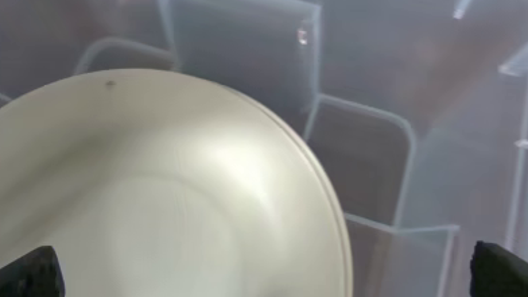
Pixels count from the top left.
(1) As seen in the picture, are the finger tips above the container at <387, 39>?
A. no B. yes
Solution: A
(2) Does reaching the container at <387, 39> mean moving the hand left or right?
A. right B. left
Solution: A
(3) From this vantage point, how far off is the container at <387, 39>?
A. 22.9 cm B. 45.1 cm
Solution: A
